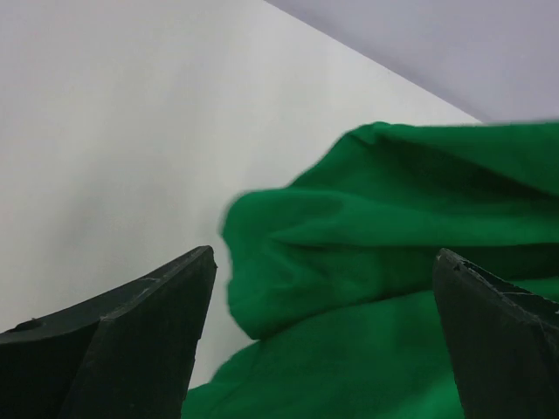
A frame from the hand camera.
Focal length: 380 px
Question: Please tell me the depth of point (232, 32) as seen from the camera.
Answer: 0.515 metres

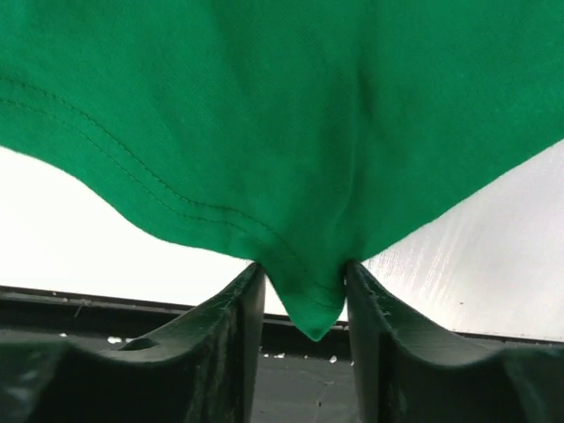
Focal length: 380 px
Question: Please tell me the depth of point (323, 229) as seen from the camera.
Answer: 0.132 metres

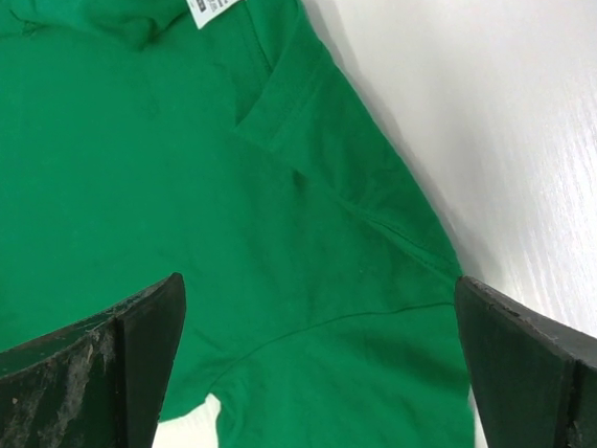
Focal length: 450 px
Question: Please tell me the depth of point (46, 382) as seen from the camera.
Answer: 0.077 metres

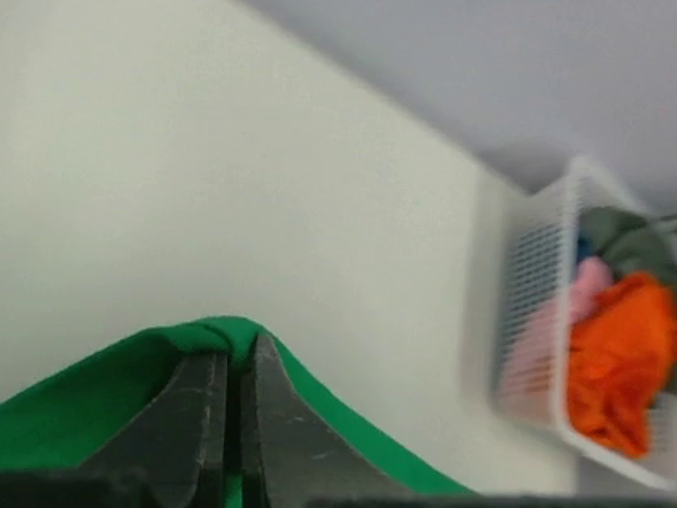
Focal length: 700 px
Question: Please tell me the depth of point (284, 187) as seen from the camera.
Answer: 0.686 metres

